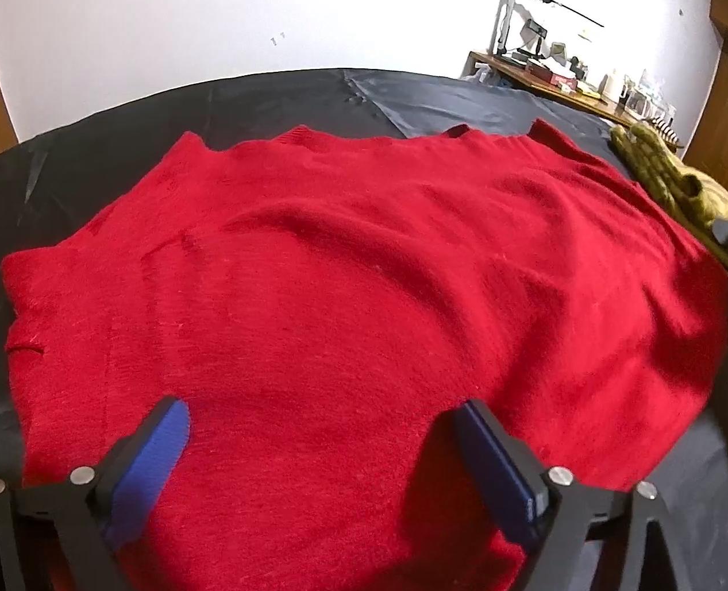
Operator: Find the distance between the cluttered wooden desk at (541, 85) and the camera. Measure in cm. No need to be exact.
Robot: 117
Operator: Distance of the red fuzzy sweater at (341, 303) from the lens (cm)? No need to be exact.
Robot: 13
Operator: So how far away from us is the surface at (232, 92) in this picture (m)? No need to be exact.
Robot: 0.30
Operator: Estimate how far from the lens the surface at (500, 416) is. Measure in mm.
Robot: 107
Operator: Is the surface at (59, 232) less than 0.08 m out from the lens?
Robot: nope
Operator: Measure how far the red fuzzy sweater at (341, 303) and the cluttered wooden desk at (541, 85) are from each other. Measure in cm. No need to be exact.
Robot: 158
